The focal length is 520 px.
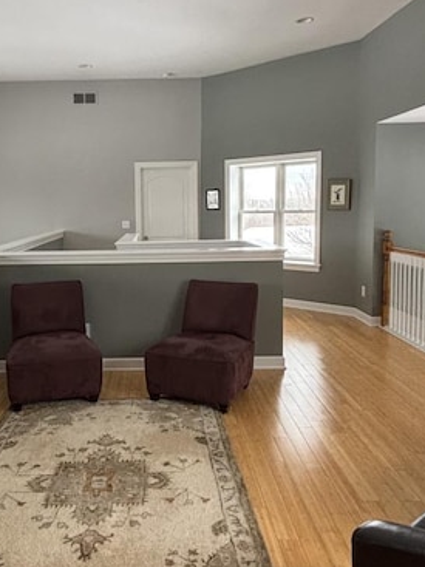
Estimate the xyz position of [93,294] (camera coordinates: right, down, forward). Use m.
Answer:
(-1.04, 0.07, 4.37)

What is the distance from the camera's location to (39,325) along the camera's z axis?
4.01 metres

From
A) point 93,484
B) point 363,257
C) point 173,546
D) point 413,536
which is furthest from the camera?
point 363,257

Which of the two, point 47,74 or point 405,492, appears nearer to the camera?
point 405,492

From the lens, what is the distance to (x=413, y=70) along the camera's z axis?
499 centimetres

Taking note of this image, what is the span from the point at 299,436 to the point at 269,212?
4.18 metres

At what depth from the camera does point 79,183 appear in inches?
286

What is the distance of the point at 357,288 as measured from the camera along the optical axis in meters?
6.44

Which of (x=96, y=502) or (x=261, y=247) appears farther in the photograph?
(x=261, y=247)

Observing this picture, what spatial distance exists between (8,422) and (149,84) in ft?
17.4

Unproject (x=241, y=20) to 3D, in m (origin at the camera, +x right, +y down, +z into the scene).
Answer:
(0.24, -2.51, 4.89)

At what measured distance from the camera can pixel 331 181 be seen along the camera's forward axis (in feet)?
21.3

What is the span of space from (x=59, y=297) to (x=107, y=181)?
359cm

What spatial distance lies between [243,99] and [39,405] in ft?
16.3

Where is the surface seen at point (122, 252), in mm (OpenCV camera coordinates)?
(-784, -278, 4321)

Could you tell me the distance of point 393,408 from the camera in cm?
389

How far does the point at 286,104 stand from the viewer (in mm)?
6652

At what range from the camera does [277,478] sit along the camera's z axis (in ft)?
9.54

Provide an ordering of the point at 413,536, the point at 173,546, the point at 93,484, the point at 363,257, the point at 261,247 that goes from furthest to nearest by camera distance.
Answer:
the point at 363,257 → the point at 261,247 → the point at 93,484 → the point at 173,546 → the point at 413,536

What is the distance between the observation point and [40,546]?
88.1 inches

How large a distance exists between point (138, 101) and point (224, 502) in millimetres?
5928

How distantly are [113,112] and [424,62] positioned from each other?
4052 mm

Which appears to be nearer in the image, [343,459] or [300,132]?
[343,459]
